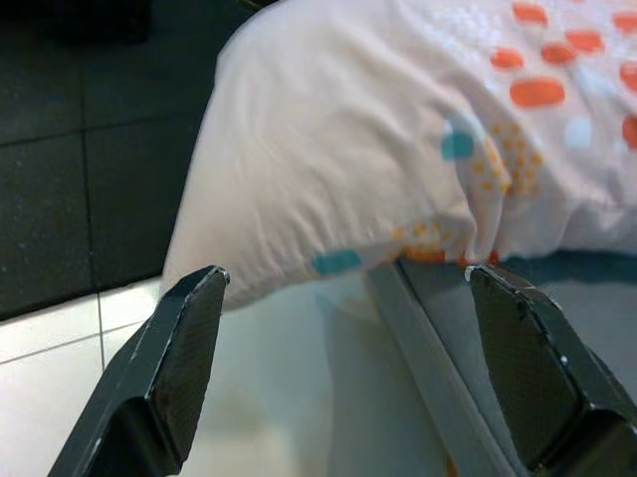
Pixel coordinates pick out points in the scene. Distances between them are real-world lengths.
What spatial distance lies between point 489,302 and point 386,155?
19.7 centimetres

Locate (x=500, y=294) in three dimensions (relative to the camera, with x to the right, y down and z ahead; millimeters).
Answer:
(42, 13, 96)

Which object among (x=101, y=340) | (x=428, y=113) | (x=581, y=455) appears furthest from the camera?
(x=101, y=340)

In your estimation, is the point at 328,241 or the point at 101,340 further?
the point at 101,340

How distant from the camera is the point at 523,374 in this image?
0.08 meters

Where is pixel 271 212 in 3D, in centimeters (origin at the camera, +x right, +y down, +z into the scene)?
(-3.7, -2.1, 29.7)

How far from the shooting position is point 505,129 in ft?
0.89

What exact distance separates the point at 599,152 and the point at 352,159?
0.17m

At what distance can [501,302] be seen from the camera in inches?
3.71

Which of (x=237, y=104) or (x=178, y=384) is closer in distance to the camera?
(x=178, y=384)

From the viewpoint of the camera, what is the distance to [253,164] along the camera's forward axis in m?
0.31

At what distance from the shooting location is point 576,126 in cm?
27.3

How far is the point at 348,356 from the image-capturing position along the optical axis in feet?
2.50

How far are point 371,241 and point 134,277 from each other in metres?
0.66

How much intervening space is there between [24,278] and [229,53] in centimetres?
68.8

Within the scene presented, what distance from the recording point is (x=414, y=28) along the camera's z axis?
0.31 meters

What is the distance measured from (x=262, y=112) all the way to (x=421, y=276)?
0.639 feet

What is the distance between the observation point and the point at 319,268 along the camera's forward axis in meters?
0.31

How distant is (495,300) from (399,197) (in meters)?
0.19

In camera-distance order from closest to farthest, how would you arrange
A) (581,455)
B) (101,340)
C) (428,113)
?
(581,455)
(428,113)
(101,340)

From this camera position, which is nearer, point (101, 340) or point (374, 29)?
point (374, 29)

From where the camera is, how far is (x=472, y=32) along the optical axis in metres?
0.30

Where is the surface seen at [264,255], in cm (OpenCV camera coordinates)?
(-4.2, 1.1, 30.3)
